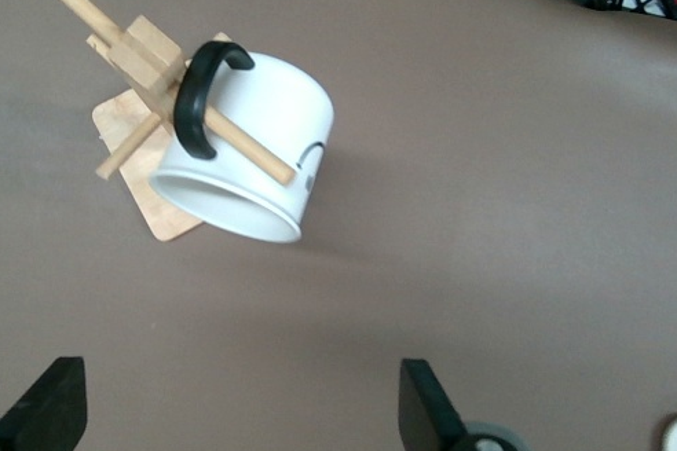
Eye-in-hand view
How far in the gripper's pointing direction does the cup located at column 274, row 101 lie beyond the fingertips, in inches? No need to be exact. around 5 inches
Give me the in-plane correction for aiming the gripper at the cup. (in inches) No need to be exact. 0 inches right, then 4 inches up
